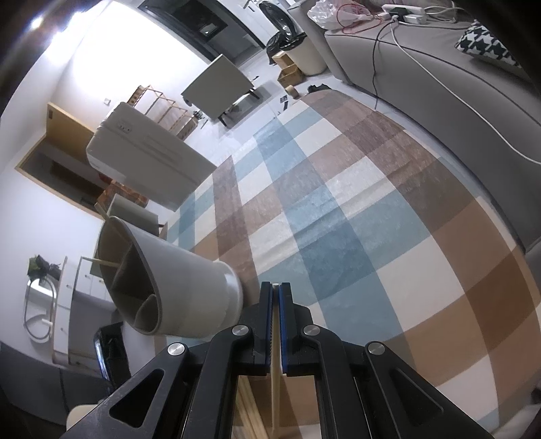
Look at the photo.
Estimate how far from the lens the spot at (277, 173) is.
Answer:
about 12.3 inches
Depth-wise, which is further back, the spot at (261, 413) or the spot at (314, 105)?
Answer:
the spot at (314, 105)
Compute the depth of the spot at (289, 65) in camera coordinates.
Answer:
about 47.4 inches
I'd like the distance from the camera to the spot at (368, 113).
Answer:
about 9.7 inches
Is the camera more than 6 inches away from the spot at (245, 255)?
Answer:
yep
Range to the spot at (252, 66)?
Answer:
about 82.4 inches
how far between the spot at (277, 173) and the spot at (261, 413)
Answer:
about 13.1 inches
